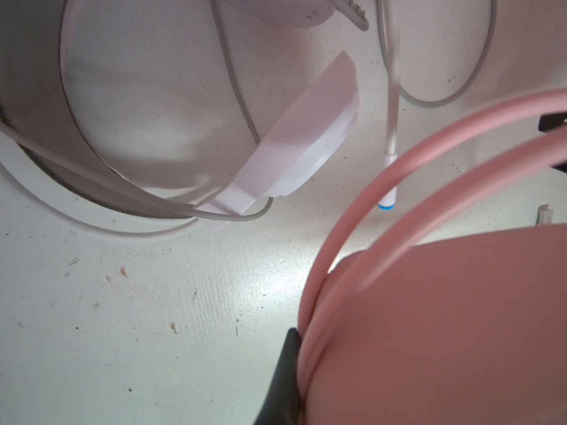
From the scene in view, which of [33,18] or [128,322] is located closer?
[33,18]

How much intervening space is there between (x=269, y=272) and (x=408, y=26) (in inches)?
9.56

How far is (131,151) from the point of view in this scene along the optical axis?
7.57 inches

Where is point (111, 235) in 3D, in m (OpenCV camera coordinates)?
(-0.137, 0.017, 0.204)

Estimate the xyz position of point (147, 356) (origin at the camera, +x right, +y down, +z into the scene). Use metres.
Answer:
(-0.123, 0.124, 0.232)

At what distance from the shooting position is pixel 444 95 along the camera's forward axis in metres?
0.216

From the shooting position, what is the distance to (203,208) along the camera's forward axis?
154mm

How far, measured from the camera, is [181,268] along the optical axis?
21.8 cm

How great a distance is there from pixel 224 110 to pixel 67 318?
0.206 m

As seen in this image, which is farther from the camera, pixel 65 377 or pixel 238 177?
pixel 65 377

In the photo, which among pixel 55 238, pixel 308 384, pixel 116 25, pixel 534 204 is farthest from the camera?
pixel 534 204

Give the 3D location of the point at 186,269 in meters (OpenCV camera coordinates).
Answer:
(-0.084, 0.047, 0.219)

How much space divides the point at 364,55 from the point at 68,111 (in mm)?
228

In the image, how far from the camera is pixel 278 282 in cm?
23.4

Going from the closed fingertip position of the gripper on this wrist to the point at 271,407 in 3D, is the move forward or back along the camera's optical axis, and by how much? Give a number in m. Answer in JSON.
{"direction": "back", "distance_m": 0.034}

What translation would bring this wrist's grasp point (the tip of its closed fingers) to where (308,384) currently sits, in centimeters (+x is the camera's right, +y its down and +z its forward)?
(-0.1, -0.5, -2.8)

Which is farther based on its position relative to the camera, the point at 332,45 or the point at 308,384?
the point at 332,45

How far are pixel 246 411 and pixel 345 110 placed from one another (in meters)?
0.296

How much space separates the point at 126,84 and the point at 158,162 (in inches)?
2.14

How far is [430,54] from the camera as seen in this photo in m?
0.206

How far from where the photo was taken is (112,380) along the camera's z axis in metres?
0.232

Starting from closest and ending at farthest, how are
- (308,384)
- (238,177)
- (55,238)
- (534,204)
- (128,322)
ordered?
1. (308,384)
2. (238,177)
3. (55,238)
4. (128,322)
5. (534,204)

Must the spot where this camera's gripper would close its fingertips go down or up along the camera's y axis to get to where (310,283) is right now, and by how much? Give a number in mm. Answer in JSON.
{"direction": "up", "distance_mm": 27}

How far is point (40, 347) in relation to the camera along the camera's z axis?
0.710 ft

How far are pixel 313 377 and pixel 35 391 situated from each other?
0.943 ft

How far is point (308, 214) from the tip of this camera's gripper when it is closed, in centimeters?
13.9

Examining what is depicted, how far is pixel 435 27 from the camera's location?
0.201 meters
